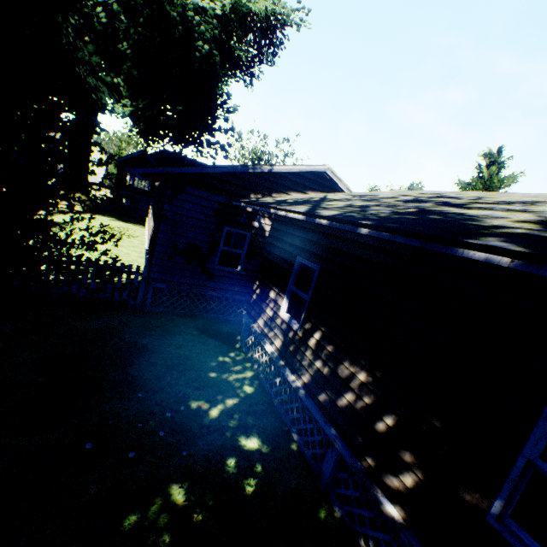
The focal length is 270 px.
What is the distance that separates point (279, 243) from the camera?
25.7ft

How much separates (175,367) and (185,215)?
490 cm

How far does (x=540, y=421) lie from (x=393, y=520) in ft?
7.28

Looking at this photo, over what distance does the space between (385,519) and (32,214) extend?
6.80 meters

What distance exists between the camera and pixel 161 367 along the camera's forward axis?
681 centimetres

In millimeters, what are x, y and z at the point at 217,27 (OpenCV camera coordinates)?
(-3780, -16593, 18469)

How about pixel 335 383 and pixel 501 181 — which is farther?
pixel 501 181

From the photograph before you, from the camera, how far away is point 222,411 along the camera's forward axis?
19.5 feet

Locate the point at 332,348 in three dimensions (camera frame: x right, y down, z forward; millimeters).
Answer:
(1122, 1412, 5164)

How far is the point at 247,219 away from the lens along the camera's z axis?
1008cm

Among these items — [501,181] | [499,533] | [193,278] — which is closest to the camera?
[499,533]

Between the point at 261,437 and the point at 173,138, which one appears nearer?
the point at 261,437

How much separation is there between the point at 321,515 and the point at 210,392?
3.23m

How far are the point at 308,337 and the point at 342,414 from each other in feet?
5.39

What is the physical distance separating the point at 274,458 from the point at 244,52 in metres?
27.6

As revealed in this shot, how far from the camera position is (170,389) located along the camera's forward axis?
6.15 metres

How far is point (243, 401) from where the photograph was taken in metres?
6.47

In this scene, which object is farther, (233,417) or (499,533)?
(233,417)

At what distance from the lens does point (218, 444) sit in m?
5.09

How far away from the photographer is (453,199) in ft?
19.8

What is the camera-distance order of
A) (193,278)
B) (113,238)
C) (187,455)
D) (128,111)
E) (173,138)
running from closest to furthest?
(113,238)
(187,455)
(193,278)
(128,111)
(173,138)

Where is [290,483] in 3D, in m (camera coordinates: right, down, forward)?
(0.29, 3.65, 4.75)

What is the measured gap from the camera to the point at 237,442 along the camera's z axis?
5270 mm
